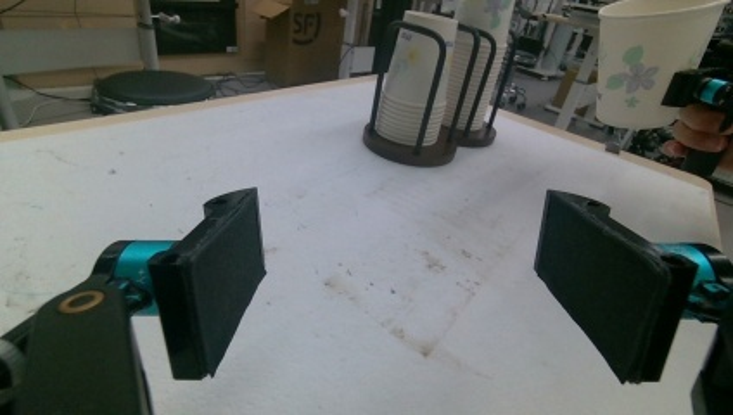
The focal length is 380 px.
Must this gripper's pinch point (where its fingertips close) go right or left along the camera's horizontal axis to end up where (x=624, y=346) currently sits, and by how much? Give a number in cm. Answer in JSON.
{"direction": "right", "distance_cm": 4.1}

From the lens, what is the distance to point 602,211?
0.288ft

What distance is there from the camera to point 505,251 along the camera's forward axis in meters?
0.287

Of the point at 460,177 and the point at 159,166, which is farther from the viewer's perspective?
the point at 460,177

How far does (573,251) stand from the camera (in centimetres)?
9.0

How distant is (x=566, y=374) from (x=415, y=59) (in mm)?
290

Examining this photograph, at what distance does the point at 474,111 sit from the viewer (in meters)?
0.443

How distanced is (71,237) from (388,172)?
25.2cm

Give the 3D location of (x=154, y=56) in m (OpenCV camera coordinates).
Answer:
(-1.004, -0.717, 1.763)

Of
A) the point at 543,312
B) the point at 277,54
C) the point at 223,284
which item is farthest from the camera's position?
the point at 277,54

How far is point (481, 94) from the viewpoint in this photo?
1.418 feet

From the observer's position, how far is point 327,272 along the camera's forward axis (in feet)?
0.780

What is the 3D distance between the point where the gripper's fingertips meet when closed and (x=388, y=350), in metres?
0.106

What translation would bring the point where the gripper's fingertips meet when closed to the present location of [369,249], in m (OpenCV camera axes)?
(-0.008, 0.022, 0.151)

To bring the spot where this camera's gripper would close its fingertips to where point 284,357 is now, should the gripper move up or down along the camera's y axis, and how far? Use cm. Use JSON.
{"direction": "down", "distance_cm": 6.6}

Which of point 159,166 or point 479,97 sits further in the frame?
point 479,97

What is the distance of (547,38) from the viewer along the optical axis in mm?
3849

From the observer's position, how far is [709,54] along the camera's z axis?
0.995 ft

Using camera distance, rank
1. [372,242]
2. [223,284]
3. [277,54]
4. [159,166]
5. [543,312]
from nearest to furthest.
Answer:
[223,284]
[543,312]
[372,242]
[159,166]
[277,54]

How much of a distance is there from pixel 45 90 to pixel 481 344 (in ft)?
8.346

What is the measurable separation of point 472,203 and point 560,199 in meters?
0.253

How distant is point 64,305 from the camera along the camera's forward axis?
0.060 m

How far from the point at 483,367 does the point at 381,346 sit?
0.178ft

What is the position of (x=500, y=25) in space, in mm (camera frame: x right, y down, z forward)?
(147, -201, 411)

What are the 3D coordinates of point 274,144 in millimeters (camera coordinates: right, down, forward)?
(-95, -65, 386)

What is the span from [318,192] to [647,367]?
26.9 cm

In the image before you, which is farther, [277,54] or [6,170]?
[277,54]
